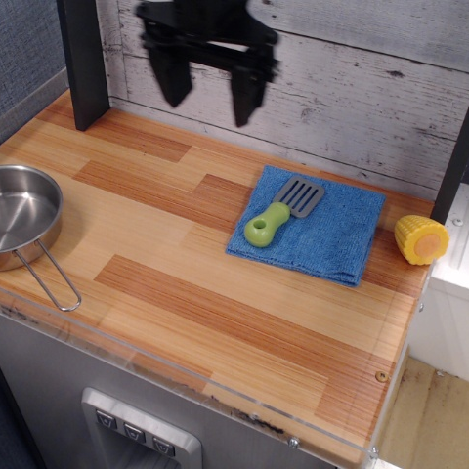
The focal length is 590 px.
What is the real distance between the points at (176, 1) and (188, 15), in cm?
1.0
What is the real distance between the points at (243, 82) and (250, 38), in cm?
2.7
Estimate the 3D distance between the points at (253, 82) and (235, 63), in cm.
1.6
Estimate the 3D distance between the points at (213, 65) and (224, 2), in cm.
4.2
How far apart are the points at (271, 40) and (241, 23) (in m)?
0.026
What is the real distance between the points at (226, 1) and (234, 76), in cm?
4.4
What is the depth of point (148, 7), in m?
0.386
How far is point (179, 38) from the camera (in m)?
0.392
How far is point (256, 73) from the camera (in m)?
0.368
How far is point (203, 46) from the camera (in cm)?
38.3
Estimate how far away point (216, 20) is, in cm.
35.4
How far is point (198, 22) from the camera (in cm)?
35.4
